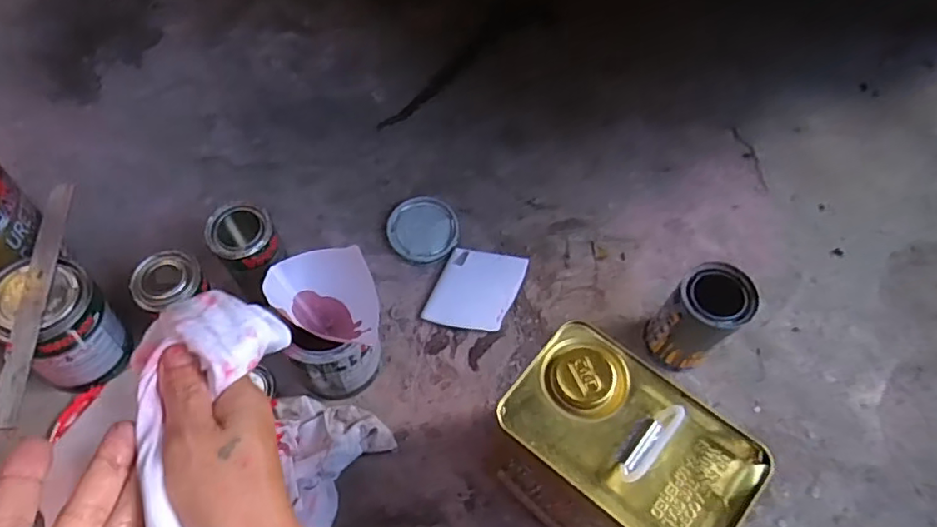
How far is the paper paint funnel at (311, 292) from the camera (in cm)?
59.2
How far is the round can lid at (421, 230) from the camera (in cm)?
76.7
